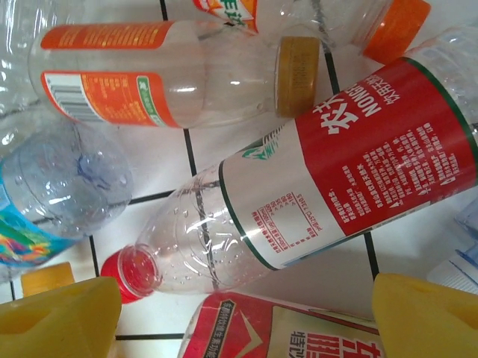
Which way should I slide the picture under the crop box to centre the crushed blue bottle @ (59, 186), right or left? right
The orange-labelled bottle @ (113, 74) would end up on which side, left or right, if the picture were turned through 180°? right
Sweeping a ruler's edge top-to-bottom across the picture, which object does it meet first, the orange-labelled bottle @ (113, 74) or the crushed blue bottle @ (59, 186)? the orange-labelled bottle
